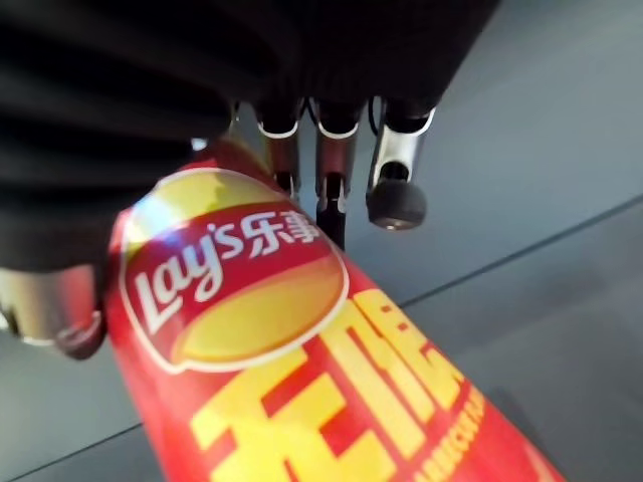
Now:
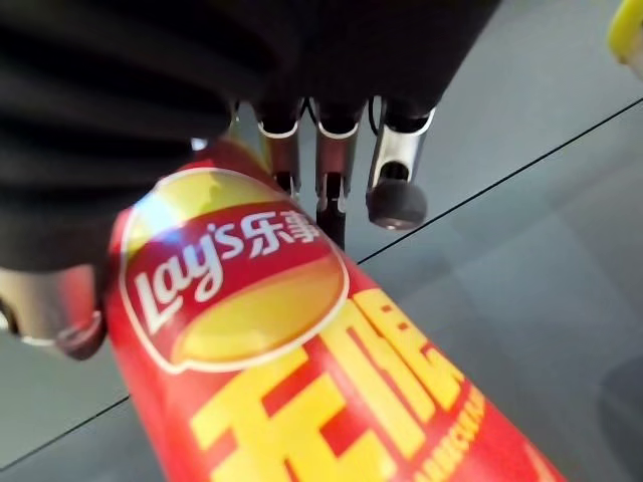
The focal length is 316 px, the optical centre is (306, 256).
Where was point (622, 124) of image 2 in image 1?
out of view
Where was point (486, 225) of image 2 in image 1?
[636, 248]
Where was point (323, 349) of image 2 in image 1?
moved
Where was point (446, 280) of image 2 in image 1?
[580, 312]
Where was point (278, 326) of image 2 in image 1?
moved
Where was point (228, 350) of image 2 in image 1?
moved
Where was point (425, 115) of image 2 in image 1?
on the gripper
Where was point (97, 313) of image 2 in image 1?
on the gripper
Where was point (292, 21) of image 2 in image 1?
on the gripper
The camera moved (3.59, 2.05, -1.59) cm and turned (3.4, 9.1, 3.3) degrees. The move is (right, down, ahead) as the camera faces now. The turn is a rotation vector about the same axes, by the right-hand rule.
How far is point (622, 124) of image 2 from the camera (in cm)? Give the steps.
Same point in image 1: out of view, so can't triangulate
Depth ≈ 25.0 cm
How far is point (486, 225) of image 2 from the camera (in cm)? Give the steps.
Same point in image 1: (636, 248)
Lens distortion: small
Corrected for the turn = (636, 248) rotated by (-3.4, -9.1, -3.3) degrees = (545, 251)
Disparity in x = 545 - 486 = 59 px
Pixels from centre = 545 - 306 = 239 px
Depth = (focal length * move right - pixels from centre * move ahead) / disparity = (316 * 3.59 - 239 * (-1.59)) / 59 = (1134.44 - (-380.01)) / 59 = 1514.45 / 59 = 25.7 cm
